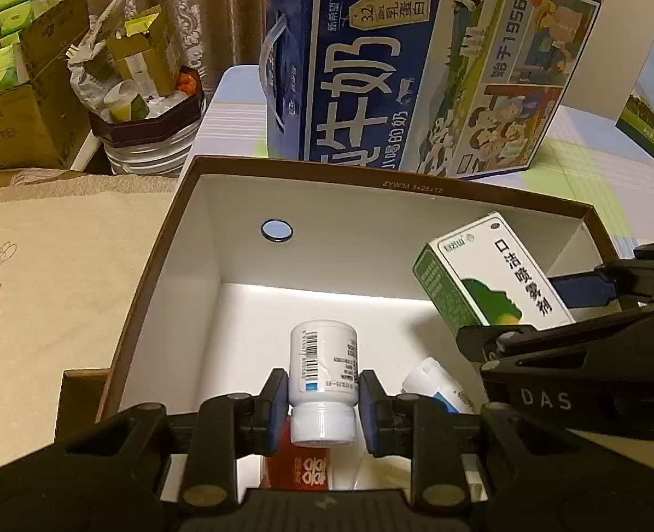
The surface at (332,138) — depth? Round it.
29 centimeters.
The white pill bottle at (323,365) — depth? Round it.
14 centimeters.
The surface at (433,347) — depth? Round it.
28 centimeters.
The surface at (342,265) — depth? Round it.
27 centimeters.
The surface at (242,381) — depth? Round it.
25 centimeters.
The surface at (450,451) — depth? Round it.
8 centimeters.
